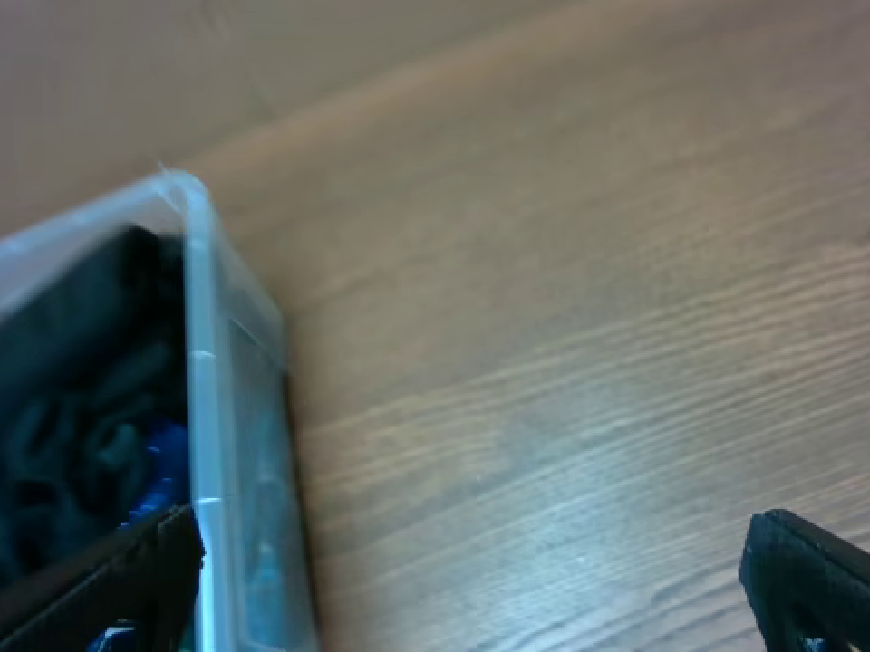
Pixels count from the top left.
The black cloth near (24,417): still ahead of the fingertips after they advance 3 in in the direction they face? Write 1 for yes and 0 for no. 1
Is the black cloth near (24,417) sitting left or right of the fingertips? left
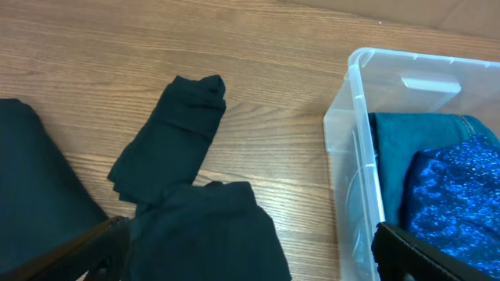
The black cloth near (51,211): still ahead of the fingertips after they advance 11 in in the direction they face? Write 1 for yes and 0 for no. 0
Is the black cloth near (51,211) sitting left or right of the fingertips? left
